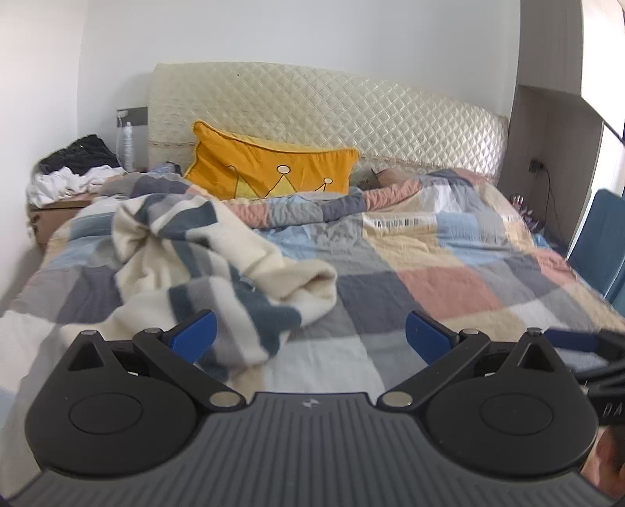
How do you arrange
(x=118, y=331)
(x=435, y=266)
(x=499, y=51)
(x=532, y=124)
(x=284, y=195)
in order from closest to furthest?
(x=118, y=331), (x=435, y=266), (x=284, y=195), (x=499, y=51), (x=532, y=124)

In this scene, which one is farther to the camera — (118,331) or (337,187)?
(337,187)

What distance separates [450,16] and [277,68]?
1045 mm

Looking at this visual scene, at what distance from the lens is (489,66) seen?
1.260 metres

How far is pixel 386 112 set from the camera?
1.213 metres

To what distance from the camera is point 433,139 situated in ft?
4.264

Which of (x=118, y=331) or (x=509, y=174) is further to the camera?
(x=509, y=174)

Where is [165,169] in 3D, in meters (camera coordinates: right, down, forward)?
(-0.595, -0.307, 1.058)

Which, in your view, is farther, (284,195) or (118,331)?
(284,195)

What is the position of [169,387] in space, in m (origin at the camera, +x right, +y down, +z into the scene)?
(-0.035, 0.035, 0.060)

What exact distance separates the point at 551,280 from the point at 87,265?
136.1 centimetres

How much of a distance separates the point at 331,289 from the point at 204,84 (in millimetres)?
1044

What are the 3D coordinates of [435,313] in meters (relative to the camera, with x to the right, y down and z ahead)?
(0.263, 0.146, 0.584)

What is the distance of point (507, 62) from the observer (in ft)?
4.105

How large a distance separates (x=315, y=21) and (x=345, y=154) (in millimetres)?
698

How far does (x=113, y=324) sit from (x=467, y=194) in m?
1.240

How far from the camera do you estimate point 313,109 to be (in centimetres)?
116.5

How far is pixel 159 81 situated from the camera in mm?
1033

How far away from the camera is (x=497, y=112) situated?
54.87 inches

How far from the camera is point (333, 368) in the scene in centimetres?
43.6

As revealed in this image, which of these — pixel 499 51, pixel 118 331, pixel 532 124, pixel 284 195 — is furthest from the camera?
pixel 532 124

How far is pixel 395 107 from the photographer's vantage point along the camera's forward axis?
1.210 m

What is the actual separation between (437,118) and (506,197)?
0.774m
